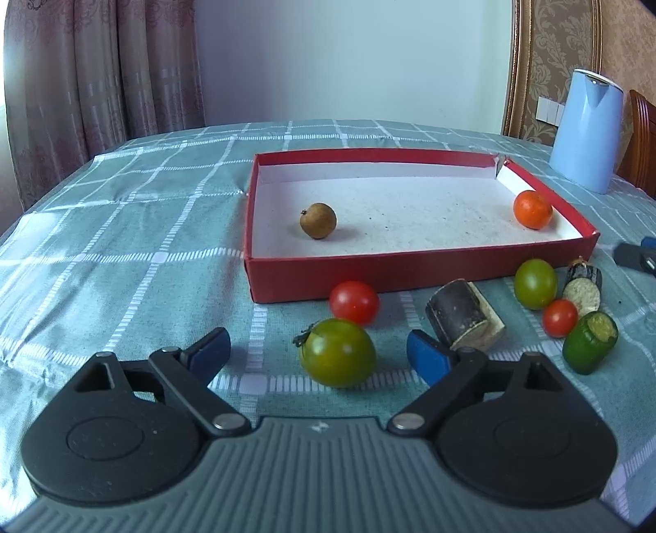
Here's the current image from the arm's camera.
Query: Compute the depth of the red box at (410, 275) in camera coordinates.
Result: 18.1 cm
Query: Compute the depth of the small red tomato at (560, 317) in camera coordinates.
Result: 14.6 cm
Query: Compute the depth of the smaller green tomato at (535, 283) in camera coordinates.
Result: 16.1 cm
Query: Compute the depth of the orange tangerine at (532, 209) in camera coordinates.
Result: 24.6 cm
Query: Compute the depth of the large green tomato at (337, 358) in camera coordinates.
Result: 12.6 cm
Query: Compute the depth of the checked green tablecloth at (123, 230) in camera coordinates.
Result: 25.1 cm
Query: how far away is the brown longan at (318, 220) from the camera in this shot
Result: 22.2 cm
